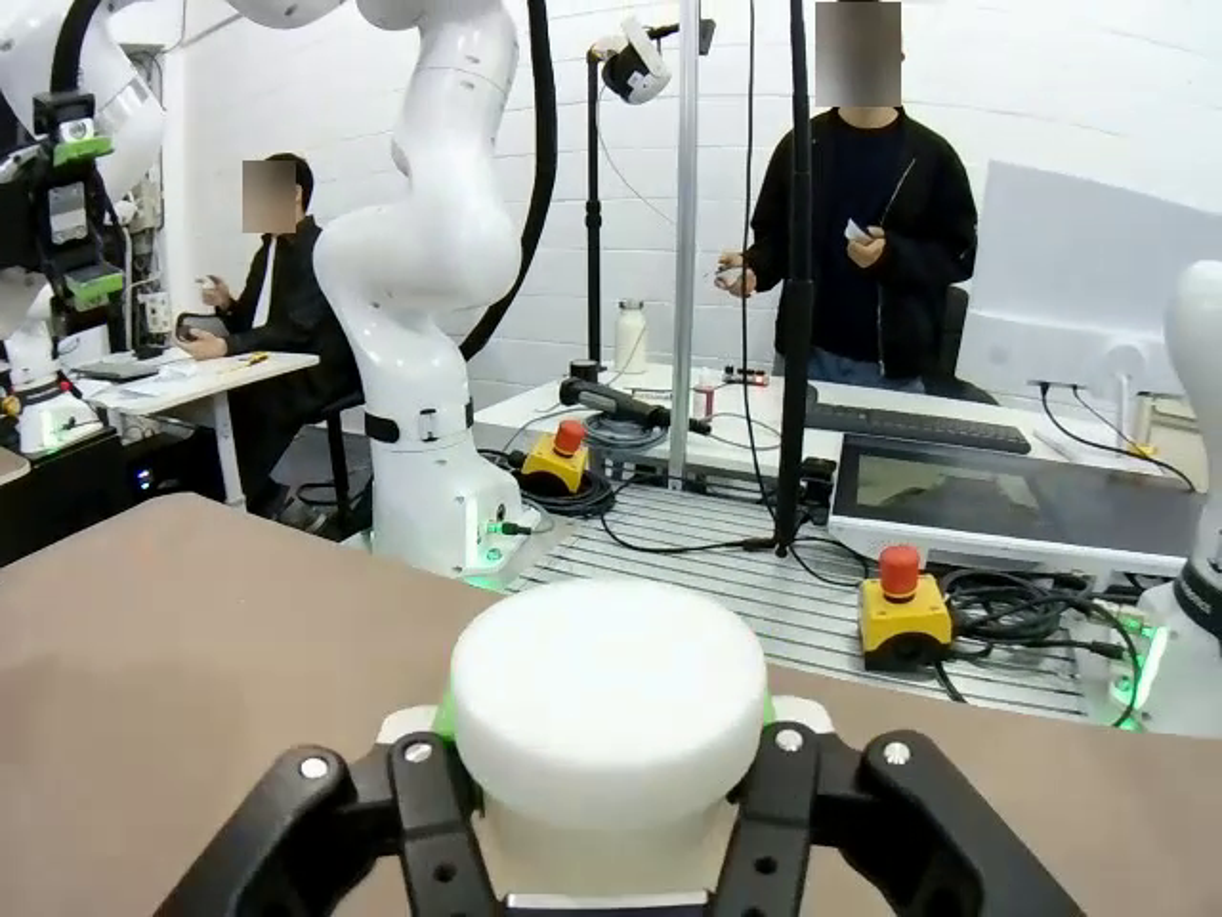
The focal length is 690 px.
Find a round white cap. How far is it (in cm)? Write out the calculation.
Location: (608, 698)
Endpoints: (455, 704), (764, 704)
Size in pixels = 764 - 455 = 309 px
Actual size ≈ 4.7 cm
Distance from the camera = focal length · actual size / size in pixels = 690 · 4.7 / 309 = 10.5 cm
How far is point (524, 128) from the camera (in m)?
2.539
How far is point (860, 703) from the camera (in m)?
0.341
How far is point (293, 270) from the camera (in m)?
2.081
